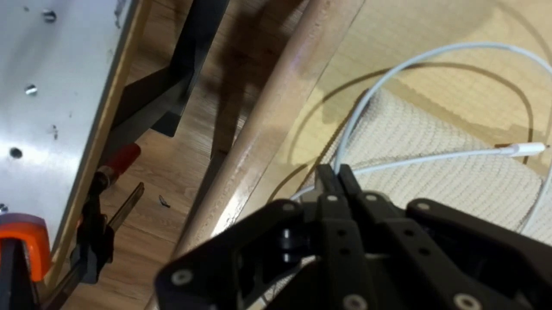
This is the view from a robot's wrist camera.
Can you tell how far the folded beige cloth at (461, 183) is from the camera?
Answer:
185 mm
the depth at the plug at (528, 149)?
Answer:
213 mm
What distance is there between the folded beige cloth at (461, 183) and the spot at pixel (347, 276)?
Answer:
141 mm
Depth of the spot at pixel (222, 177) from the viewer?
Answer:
222 mm
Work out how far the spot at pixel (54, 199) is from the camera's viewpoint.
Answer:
194 mm
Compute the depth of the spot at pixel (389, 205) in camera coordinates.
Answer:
124 mm
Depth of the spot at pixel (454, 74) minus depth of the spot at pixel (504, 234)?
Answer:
95 mm
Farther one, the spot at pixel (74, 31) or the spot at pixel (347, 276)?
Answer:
The spot at pixel (74, 31)
